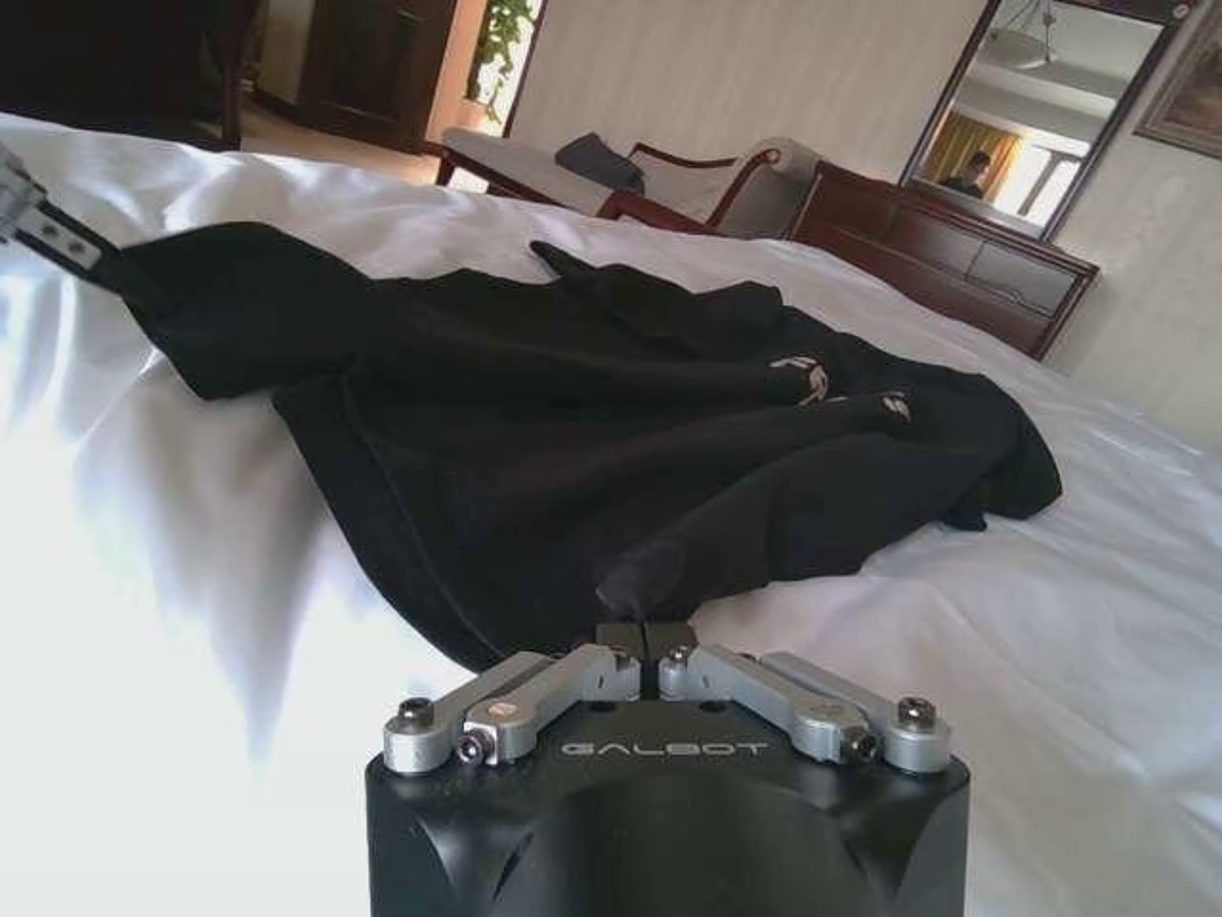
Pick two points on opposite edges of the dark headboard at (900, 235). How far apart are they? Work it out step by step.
Real size ≈ 113.1 cm
Edges: (809, 193), (1069, 313)
Size in the image = √((1069 - 809)² + (313 - 193)²) = 286 px
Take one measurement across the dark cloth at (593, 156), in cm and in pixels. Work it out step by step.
Real size ≈ 45.8 cm
Edges: (566, 145), (643, 178)
Size in the image = √((643 - 566)² + (178 - 145)²) = 84 px
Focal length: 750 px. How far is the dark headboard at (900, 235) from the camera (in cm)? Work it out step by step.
Distance from the camera = focal length · real size / size in the image = 750 · 113.1 / 286 = 296.6 cm
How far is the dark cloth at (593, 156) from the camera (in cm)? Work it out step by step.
Distance from the camera = focal length · real size / size in the image = 750 · 45.8 / 84 = 408.9 cm
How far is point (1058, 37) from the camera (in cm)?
299.0
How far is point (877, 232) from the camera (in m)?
3.094
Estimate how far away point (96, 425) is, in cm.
29.3
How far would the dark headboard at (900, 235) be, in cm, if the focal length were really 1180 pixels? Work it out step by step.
Distance from the camera = focal length · real size / size in the image = 1180 · 113.1 / 286 = 466.6 cm
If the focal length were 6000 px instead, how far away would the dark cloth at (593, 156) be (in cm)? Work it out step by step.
Distance from the camera = focal length · real size / size in the image = 6000 · 45.8 / 84 = 3271.4 cm
